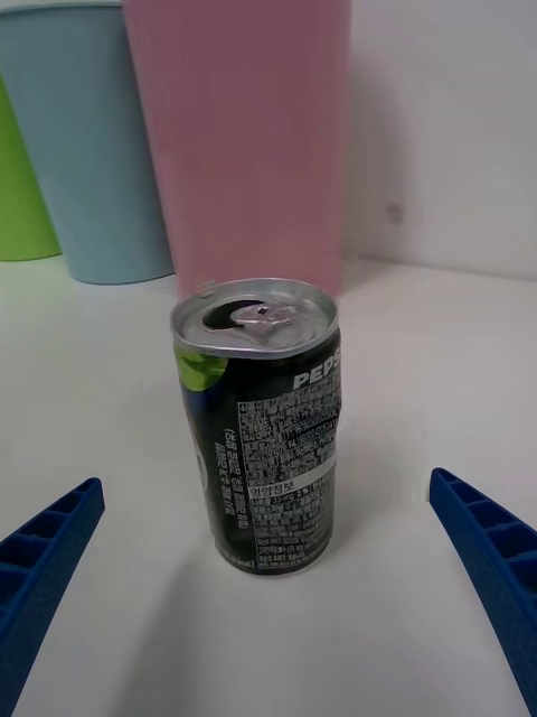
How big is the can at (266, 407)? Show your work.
Physical span ≈ 11.0 cm
Opposite edges: (249, 279), (288, 571)
Span in the image = √((288 - 249)² + (571 - 279)²) = 295 px
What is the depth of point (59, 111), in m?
0.354
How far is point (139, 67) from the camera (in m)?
0.289
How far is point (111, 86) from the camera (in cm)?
34.8
